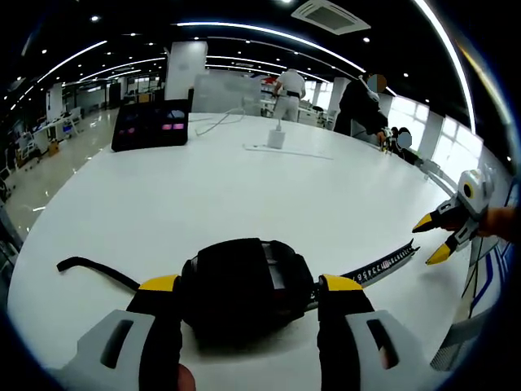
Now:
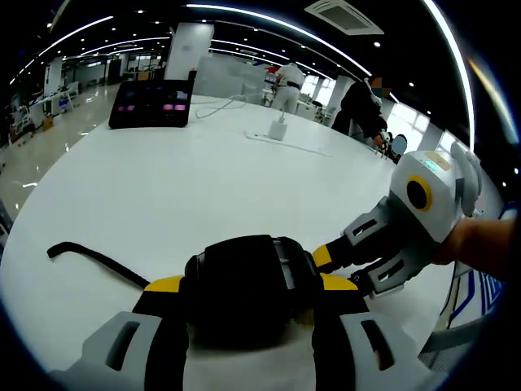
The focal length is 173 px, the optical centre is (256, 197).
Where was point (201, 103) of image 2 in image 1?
[199, 120]
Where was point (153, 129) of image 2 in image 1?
[154, 149]
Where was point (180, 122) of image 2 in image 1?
[180, 140]
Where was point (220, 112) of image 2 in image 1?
[218, 127]
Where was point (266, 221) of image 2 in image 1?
[267, 228]
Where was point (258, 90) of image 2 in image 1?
[255, 102]
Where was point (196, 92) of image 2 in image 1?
[195, 110]
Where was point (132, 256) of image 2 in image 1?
[136, 268]
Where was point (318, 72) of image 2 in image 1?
[314, 76]
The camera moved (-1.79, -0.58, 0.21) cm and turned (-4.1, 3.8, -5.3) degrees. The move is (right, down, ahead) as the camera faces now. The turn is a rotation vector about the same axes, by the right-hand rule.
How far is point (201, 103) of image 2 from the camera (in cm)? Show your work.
Same point in image 1: (199, 120)
Lens distortion: too large to triangulate
Estimated depth: about 67.0 cm
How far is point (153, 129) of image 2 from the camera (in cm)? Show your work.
Same point in image 1: (154, 149)
Lens distortion: too large to triangulate
Estimated depth: about 35.1 cm
